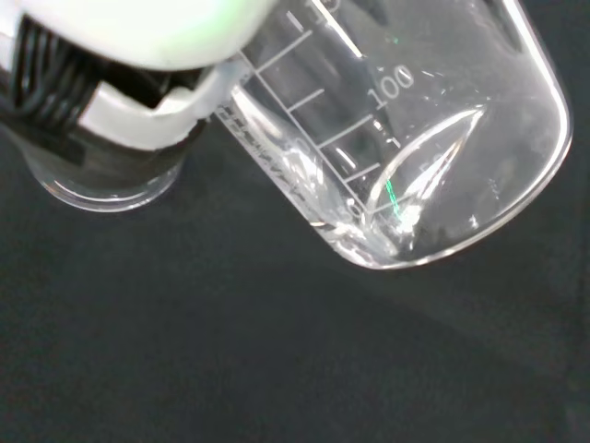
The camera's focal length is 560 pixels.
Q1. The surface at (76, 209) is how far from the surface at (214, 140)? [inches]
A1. Best guess: 2.7 in.

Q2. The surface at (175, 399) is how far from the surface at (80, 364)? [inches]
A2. Best guess: 1.5 in.

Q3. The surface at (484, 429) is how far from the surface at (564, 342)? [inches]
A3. Best guess: 2.5 in.

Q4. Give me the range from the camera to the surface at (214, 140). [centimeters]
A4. About 26.1 cm from the camera.

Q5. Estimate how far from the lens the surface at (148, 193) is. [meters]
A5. I'd estimate 0.241 m.

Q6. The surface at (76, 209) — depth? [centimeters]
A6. Around 23.1 cm.

